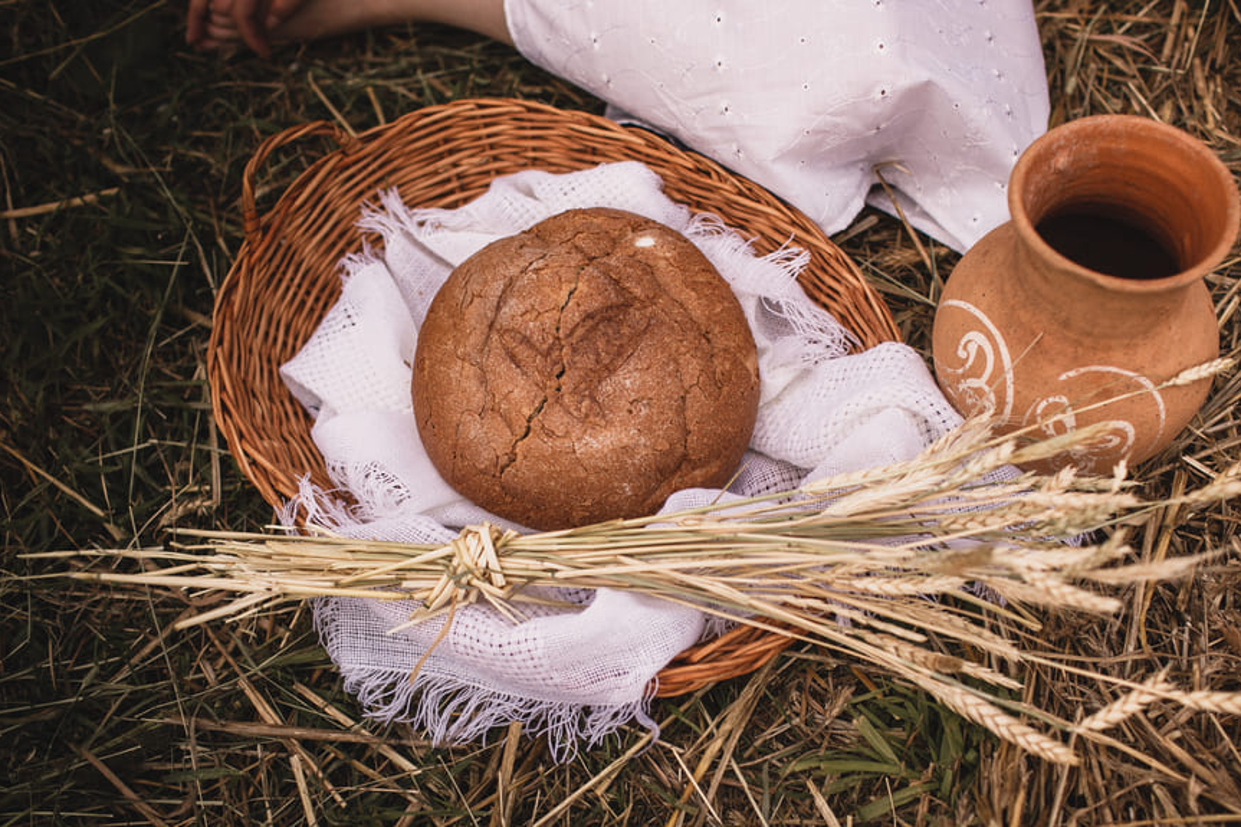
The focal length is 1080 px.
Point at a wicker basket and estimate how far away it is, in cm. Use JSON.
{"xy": [462, 174], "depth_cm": 75.4}
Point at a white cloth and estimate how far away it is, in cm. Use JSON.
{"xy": [422, 508], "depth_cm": 64.5}
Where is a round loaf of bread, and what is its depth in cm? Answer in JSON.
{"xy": [585, 373], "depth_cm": 59.7}
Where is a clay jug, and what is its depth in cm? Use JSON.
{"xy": [1093, 288], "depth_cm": 52.7}
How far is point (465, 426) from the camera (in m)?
0.599
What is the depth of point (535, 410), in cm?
59.2
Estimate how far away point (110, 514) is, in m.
0.701
